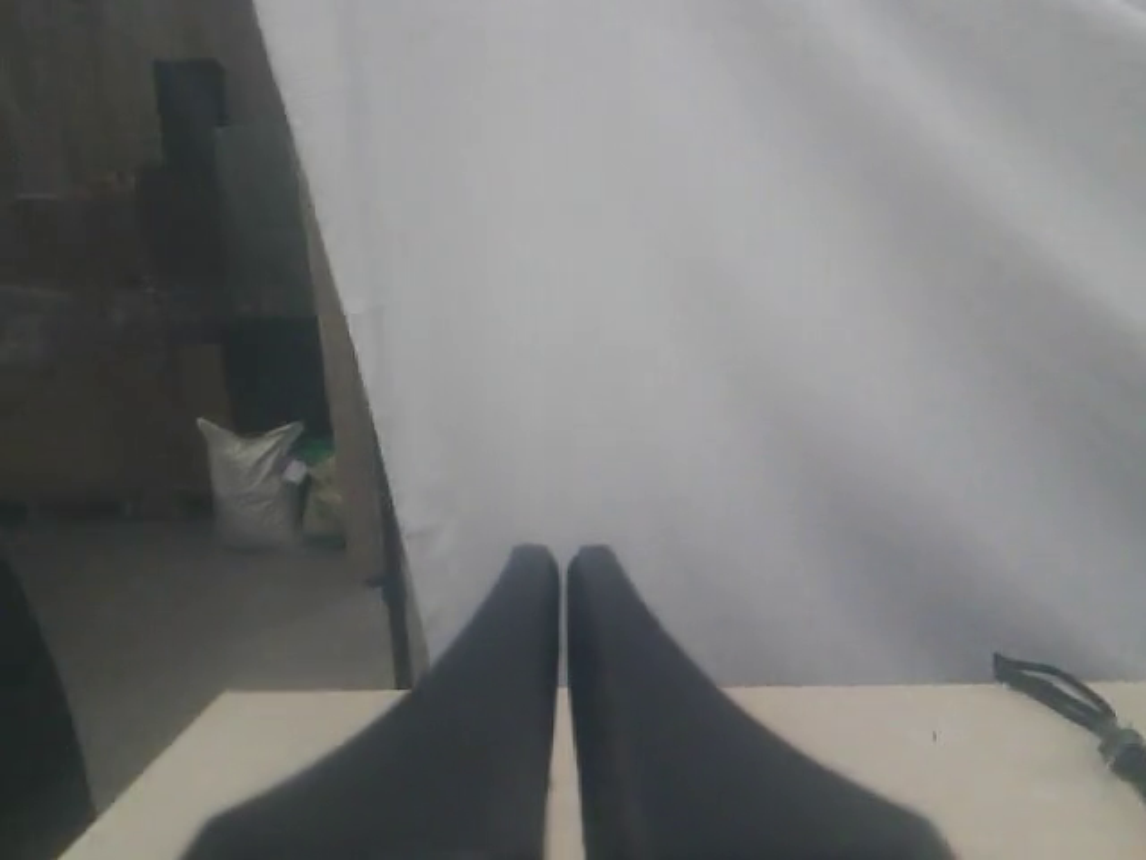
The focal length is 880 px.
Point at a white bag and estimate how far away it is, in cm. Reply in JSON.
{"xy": [256, 500], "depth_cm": 326.2}
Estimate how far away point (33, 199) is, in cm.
342.8
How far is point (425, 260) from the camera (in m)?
1.000
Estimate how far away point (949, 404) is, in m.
0.957
